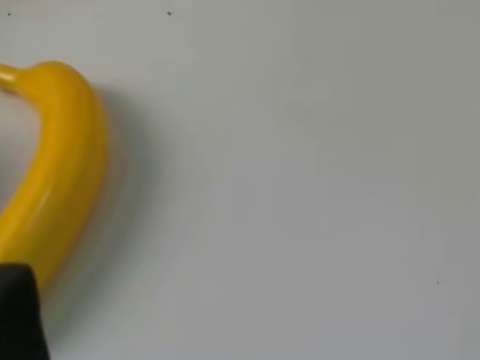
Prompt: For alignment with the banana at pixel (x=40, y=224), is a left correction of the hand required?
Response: yes

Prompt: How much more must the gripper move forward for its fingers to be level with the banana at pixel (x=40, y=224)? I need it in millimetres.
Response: 235 millimetres in the pointing direction.

